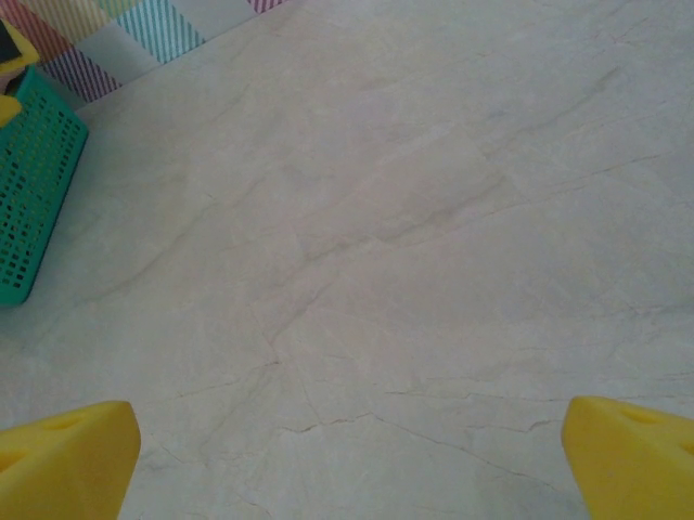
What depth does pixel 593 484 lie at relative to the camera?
0.274ft

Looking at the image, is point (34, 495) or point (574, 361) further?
point (574, 361)

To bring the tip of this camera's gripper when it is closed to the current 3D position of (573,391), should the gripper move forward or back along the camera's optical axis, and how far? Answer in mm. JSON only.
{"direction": "forward", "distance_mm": 120}

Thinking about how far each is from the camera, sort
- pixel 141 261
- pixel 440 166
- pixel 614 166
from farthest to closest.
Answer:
pixel 141 261 → pixel 440 166 → pixel 614 166

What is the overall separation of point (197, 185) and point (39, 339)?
0.261 m

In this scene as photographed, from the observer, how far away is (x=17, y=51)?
0.401 meters

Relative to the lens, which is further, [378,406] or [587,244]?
[378,406]

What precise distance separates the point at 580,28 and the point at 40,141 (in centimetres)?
62.0

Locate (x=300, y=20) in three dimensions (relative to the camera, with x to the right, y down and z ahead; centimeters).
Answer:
(-4.5, -26.6, 46.5)

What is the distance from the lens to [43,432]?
7.6cm

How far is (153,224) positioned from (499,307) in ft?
1.203

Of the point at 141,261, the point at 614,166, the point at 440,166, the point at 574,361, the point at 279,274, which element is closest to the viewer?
the point at 574,361

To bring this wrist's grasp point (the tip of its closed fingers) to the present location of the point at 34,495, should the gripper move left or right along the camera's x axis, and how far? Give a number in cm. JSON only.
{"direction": "left", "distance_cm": 4.9}

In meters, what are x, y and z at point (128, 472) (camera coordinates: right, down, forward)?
(-0.047, 0.046, 0.092)

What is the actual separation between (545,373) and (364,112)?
248mm

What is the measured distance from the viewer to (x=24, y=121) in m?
0.534

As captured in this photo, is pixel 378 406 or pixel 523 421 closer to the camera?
pixel 523 421

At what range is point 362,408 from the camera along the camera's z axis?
0.264 metres

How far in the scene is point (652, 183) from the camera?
0.759 feet

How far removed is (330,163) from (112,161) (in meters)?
0.361

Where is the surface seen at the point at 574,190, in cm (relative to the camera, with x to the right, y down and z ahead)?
(13.8, -4.2, 25.1)

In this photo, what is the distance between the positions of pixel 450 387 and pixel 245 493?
0.508 feet

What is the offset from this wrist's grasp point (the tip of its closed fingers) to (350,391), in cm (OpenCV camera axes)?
(0.4, 4.8, 17.9)

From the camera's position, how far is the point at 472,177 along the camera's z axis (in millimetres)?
288

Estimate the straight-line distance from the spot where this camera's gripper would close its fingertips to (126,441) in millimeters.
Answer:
48

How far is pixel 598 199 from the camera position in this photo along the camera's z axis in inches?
9.53

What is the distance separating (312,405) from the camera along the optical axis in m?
0.281
